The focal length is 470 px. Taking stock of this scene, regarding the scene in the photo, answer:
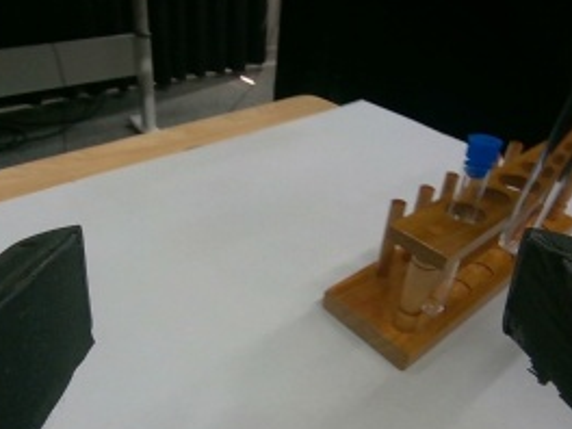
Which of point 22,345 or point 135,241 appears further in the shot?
point 135,241

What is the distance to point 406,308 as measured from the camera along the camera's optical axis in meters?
0.277

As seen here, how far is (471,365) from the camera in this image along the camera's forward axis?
28.7 centimetres

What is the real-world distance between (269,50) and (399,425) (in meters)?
2.684

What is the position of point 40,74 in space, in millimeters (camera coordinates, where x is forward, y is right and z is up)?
(1589, -858, 488)

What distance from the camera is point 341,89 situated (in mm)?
1408

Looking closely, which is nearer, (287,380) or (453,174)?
(287,380)

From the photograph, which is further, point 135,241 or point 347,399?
point 135,241

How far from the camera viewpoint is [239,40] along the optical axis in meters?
2.513

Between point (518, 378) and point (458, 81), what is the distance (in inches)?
37.05

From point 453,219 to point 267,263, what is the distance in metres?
0.139

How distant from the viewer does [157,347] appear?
271mm

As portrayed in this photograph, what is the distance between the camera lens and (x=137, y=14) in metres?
1.615

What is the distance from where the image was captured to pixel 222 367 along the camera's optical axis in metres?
0.265

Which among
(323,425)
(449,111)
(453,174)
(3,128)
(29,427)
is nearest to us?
(29,427)

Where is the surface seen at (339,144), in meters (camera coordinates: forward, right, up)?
(0.530, 0.058, 0.078)

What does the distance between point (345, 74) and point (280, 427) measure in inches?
49.46

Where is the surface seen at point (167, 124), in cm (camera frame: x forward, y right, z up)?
(195.2, -49.7, 37.7)

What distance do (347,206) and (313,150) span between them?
111 mm

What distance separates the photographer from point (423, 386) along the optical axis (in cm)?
27.0

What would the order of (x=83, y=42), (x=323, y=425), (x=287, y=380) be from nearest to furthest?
(x=323, y=425), (x=287, y=380), (x=83, y=42)

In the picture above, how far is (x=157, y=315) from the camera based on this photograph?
0.291 meters

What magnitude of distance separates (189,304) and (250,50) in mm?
2500
